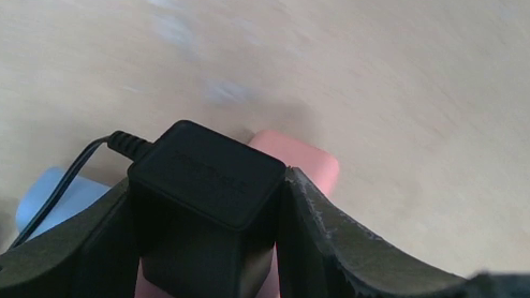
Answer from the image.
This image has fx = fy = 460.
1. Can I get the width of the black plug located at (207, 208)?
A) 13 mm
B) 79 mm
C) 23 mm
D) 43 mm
D
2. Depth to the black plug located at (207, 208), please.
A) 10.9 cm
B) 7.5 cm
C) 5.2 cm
A
